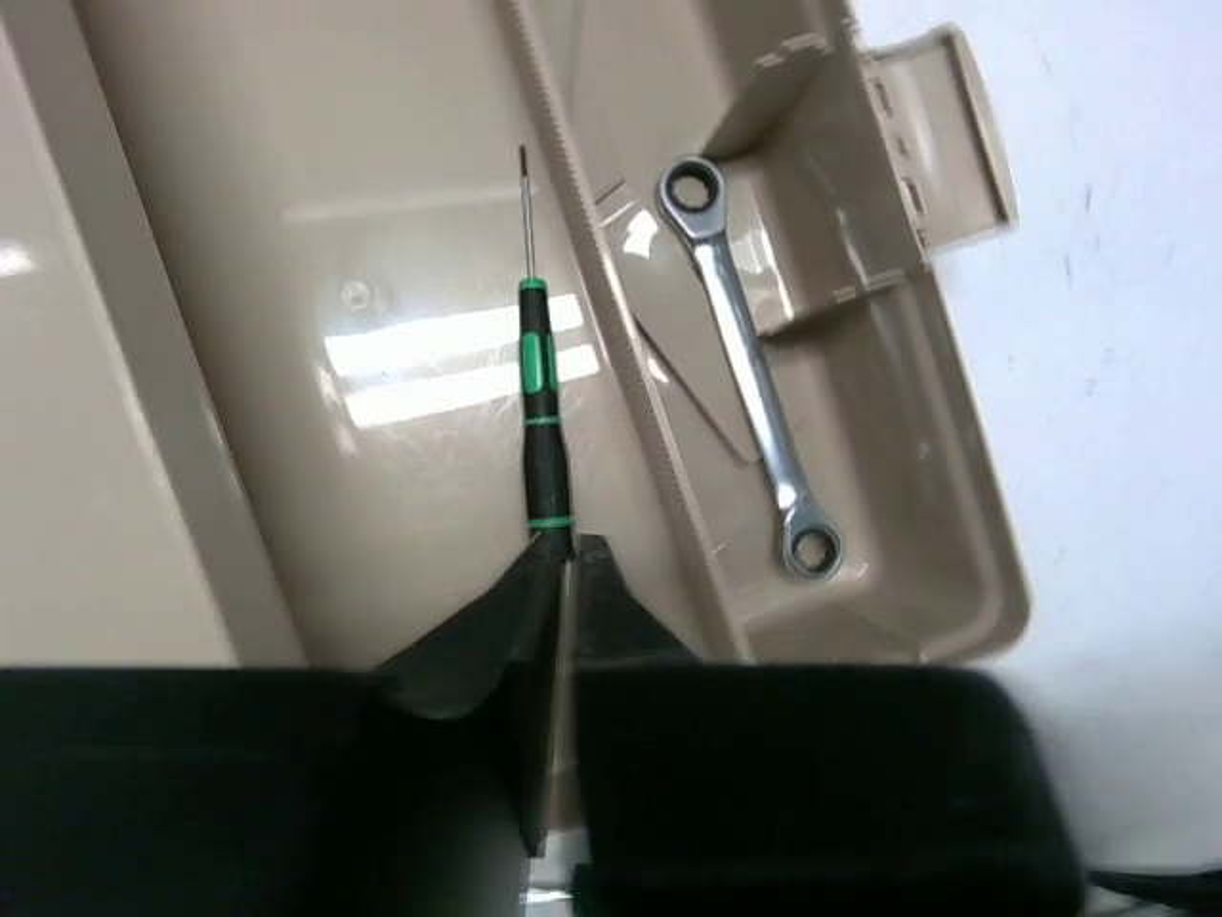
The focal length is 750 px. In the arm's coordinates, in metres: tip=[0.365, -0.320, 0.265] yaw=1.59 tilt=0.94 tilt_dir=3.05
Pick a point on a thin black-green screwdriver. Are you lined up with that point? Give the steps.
Thin black-green screwdriver: pixel (545, 457)
Spot straight below the gripper: (518, 517)
Gap right in the image ~ 0.003 m
Gap up in the image ~ 0.024 m
Image right, in the arm's axes = (cos(yaw), sin(yaw)) = (cos(1.59), sin(1.59)) = (-0.019, 1.000)
Image up, in the arm's axes = (-sin(yaw), cos(yaw)) = (-1.000, -0.019)
Move = gap right * image right + gap up * image up = 0.003 * (-0.019, 1.000) + 0.024 * (-1.000, -0.019) = (-0.024, 0.003) m
Target = tip + move = (0.365, -0.320) + (-0.024, 0.003) = (0.341, -0.317) m
Distance to move = sqrt((-0.024)**2 + 0.003**2) = 0.024 m
Lined up (within 0.02 m)? 0.024 >= 0.02, so no
